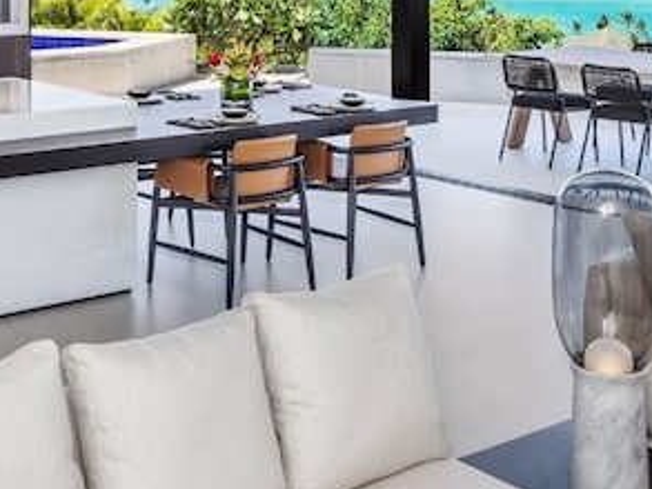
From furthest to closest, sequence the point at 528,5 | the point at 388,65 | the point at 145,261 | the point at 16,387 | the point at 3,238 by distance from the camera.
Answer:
1. the point at 528,5
2. the point at 388,65
3. the point at 145,261
4. the point at 3,238
5. the point at 16,387

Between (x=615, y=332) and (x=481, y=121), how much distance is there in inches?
344

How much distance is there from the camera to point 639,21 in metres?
27.0

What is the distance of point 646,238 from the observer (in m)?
3.69

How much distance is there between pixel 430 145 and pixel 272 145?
461cm

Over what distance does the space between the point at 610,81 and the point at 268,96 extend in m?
3.38

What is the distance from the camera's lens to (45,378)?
8.96 feet

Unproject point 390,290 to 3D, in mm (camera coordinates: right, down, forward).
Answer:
(160, 114, 3446)

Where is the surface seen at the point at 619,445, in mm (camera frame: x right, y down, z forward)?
(754, 519, 3605)

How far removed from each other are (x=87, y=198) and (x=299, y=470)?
3.42 metres

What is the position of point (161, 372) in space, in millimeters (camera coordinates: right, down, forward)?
(-349, 272, 2880)

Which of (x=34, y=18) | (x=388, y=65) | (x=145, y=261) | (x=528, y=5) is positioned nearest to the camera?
(x=145, y=261)

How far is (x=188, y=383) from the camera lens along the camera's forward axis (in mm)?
2903

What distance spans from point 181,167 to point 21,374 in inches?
155

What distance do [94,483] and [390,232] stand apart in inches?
206

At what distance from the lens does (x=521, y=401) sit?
523cm

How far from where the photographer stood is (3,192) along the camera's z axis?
596cm

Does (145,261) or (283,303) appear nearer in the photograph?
(283,303)

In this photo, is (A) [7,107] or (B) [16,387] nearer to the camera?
(B) [16,387]

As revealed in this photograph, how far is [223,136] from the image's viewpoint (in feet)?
21.2

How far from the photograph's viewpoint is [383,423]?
3.29 meters

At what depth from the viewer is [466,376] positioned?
548 centimetres

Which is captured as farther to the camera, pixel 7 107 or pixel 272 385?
pixel 7 107
